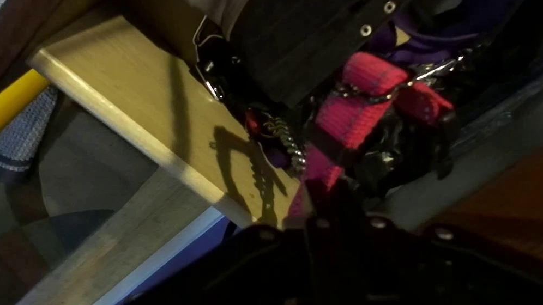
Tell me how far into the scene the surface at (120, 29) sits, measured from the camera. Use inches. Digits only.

11.3

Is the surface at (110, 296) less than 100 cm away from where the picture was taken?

No.

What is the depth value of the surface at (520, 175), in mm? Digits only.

225

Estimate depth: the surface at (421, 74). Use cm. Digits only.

34.9

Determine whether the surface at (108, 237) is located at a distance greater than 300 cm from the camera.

No.

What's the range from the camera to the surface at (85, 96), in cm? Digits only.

20.7

